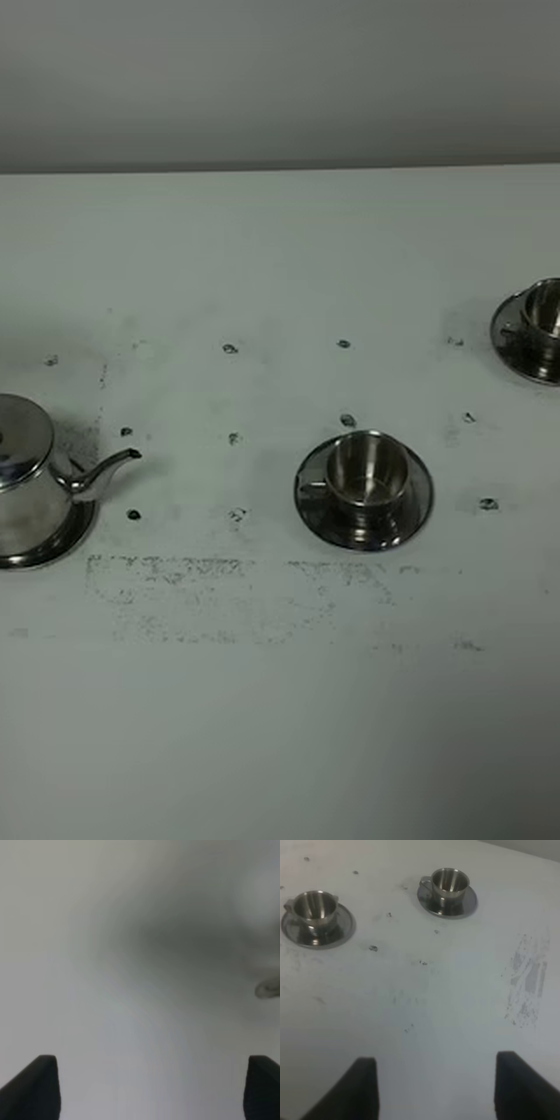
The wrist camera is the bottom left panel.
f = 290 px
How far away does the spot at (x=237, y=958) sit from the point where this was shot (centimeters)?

24.4

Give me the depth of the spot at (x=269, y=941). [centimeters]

23.9

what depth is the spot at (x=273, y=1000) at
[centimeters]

24.0

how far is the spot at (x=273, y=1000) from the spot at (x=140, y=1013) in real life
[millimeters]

113

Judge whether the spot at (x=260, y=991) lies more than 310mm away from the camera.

no

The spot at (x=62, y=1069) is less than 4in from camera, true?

no

